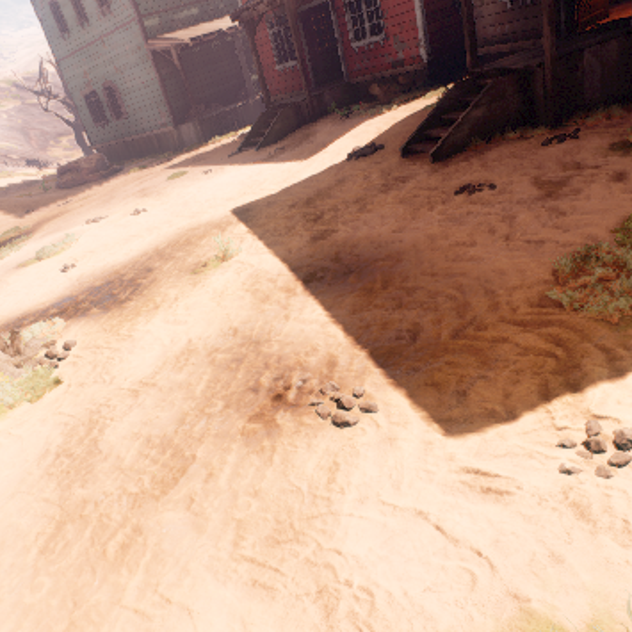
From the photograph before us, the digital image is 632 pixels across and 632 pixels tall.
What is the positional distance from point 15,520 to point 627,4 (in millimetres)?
15481

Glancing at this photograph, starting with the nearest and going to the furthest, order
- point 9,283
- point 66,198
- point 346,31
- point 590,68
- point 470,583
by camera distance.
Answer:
point 470,583, point 590,68, point 9,283, point 346,31, point 66,198

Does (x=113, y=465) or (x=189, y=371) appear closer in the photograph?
(x=113, y=465)

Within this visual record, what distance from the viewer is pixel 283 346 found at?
552 centimetres

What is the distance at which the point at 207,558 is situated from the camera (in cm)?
322

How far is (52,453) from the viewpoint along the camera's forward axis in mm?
4749

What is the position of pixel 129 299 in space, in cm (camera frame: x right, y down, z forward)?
(-269, -20, 794)

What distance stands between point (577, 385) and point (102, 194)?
18.0 metres

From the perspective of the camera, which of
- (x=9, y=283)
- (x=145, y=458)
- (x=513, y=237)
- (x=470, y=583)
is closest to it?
(x=470, y=583)

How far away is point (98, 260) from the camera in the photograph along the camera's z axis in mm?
10592

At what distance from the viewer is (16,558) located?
11.8 feet

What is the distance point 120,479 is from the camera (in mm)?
4151

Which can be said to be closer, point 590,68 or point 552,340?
point 552,340

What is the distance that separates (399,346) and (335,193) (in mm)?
5754

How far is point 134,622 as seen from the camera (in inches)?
114

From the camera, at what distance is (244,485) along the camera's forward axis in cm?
376

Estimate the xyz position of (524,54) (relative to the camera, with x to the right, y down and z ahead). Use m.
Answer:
(3.64, -4.59, 11.22)

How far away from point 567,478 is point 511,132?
26.4ft

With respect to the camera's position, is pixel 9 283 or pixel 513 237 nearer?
pixel 513 237

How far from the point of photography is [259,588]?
2.95 meters

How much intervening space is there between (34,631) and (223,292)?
467cm

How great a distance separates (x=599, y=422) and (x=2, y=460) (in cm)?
477

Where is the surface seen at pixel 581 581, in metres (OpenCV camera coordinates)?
(1.19, 1.21, 2.59)
